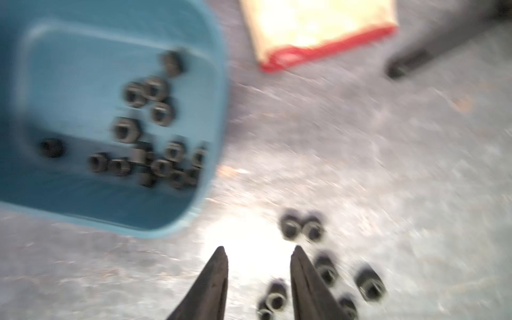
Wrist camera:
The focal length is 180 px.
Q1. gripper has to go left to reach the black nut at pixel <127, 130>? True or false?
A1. True

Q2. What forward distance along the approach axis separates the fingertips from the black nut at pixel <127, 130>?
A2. About 10.9 cm

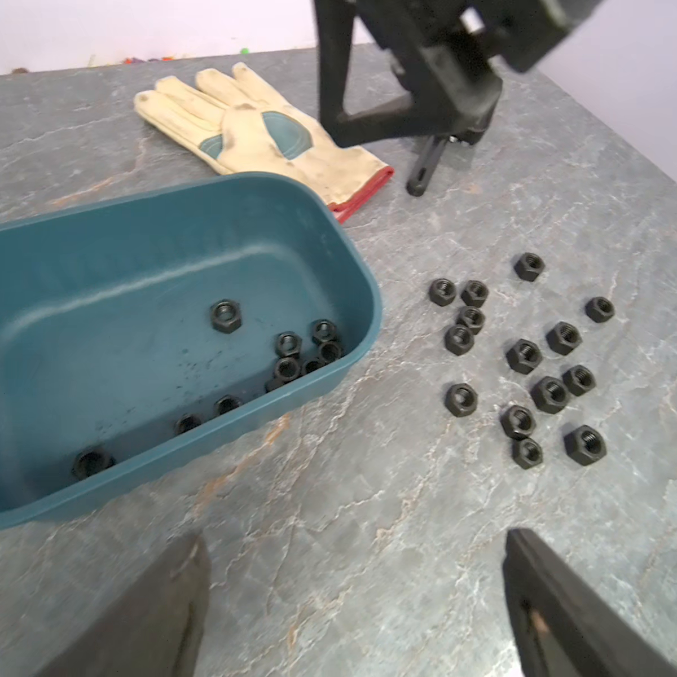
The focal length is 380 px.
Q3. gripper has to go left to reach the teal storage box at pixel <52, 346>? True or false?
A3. True

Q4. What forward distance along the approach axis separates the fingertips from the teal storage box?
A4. About 16.1 cm

